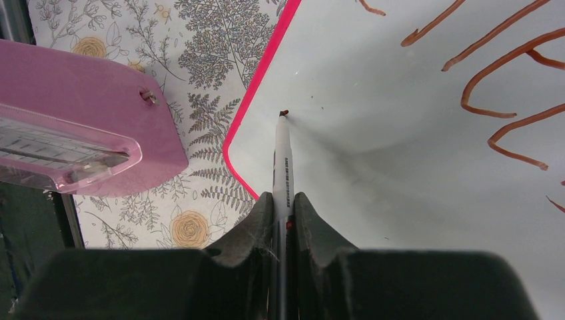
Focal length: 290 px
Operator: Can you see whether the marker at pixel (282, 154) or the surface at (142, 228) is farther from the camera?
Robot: The surface at (142, 228)
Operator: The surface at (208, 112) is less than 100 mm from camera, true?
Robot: Nope
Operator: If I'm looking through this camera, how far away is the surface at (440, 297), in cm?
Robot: Approximately 3.1 cm
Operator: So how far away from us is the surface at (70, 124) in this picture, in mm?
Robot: Approximately 173 mm
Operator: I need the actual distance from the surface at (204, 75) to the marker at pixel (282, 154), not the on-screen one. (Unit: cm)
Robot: Approximately 18.2 cm
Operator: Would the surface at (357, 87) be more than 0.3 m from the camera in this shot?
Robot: Nope
